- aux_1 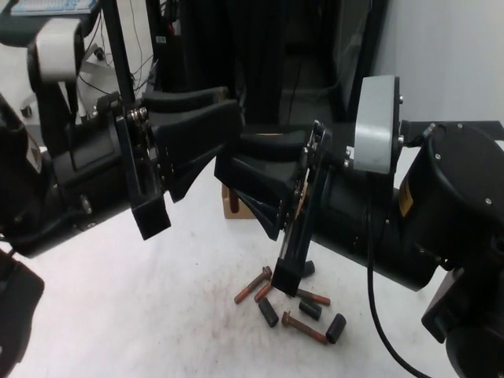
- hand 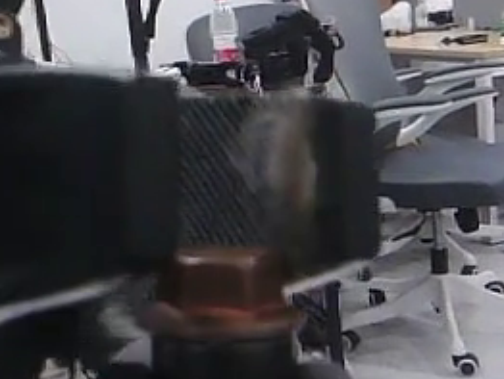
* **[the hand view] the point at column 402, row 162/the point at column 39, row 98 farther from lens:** The point at column 402, row 162.
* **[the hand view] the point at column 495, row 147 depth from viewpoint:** 2765 millimeters.
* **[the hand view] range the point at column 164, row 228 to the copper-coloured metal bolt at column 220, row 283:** 9 millimeters.
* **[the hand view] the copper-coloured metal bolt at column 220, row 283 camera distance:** 106 millimeters.
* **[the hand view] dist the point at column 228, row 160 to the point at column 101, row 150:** 15 millimeters.
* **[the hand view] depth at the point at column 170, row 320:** 107 millimeters.
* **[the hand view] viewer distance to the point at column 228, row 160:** 112 millimeters.
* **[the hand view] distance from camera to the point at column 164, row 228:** 106 millimeters.
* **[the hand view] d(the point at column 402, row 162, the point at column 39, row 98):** 2599 millimeters.
